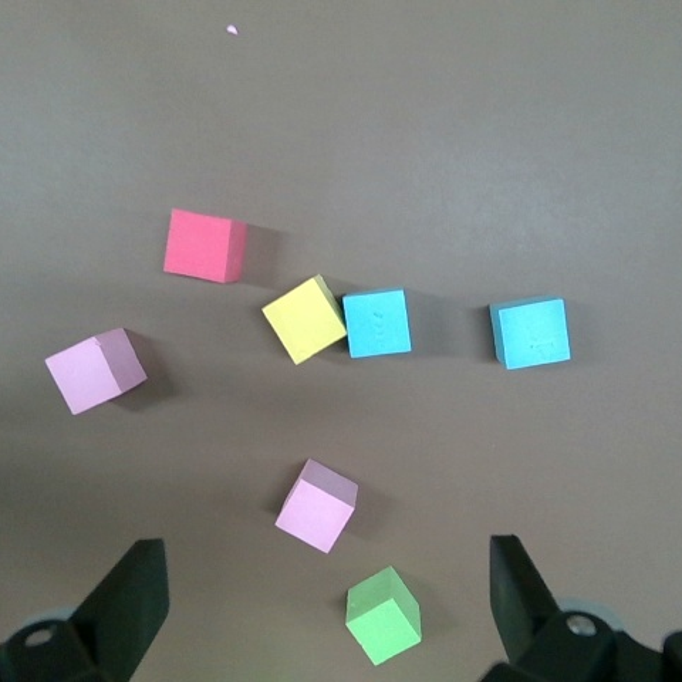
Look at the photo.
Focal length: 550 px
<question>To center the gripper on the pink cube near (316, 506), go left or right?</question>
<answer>left</answer>
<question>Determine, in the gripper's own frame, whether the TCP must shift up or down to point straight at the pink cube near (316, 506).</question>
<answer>down</answer>
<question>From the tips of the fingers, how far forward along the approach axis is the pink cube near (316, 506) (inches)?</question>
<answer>about 14.9 in</answer>
